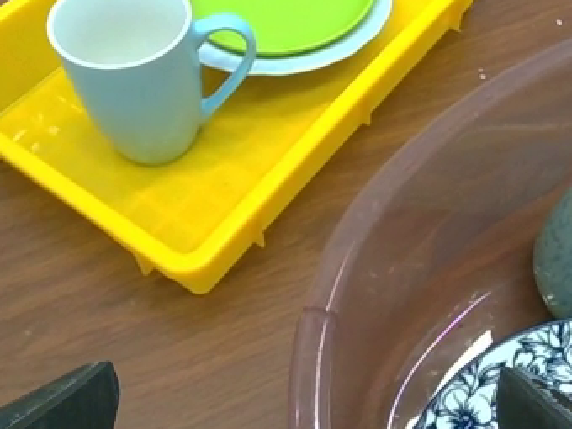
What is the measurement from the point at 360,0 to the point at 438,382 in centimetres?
28.9

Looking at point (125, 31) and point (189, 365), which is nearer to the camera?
point (189, 365)

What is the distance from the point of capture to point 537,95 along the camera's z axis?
0.303 meters

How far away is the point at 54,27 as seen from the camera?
40.1 cm

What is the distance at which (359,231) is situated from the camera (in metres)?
0.255

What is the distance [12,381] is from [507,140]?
1.020ft

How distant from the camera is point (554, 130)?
0.332 m

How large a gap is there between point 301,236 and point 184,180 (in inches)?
3.62

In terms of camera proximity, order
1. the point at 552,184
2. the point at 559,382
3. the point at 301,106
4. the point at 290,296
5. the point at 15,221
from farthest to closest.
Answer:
the point at 301,106, the point at 15,221, the point at 290,296, the point at 552,184, the point at 559,382

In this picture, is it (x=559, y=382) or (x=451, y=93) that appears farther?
(x=451, y=93)

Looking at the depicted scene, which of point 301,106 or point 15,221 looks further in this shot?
point 301,106

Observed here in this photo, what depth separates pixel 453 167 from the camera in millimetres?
292

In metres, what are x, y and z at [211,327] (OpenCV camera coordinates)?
(-0.046, 0.070, 0.406)

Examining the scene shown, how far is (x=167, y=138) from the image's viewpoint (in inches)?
17.63

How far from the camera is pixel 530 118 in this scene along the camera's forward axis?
1.023 ft

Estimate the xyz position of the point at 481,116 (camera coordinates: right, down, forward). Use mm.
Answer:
(87, -43, 288)

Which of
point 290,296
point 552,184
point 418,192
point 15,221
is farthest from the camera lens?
point 15,221

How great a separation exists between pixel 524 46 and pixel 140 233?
34.7cm

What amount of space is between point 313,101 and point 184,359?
0.215m

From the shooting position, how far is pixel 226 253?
38.1cm

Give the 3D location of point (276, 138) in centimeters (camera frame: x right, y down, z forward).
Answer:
(-0.6, -5.3, 48.1)

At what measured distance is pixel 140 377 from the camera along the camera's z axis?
0.391 m

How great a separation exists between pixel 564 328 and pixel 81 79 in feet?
0.989
